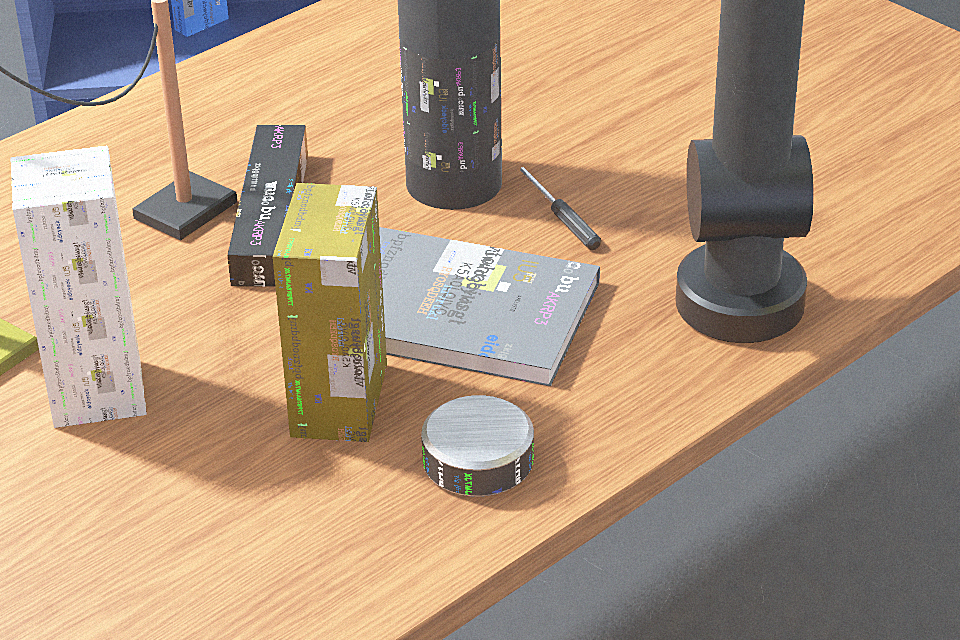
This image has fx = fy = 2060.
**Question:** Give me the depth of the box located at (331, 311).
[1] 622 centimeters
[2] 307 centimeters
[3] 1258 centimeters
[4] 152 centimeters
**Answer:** 4

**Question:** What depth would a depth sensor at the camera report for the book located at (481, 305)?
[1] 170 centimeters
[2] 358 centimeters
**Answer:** 1

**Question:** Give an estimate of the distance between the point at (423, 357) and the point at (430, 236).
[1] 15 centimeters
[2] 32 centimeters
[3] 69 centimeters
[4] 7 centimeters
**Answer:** 1

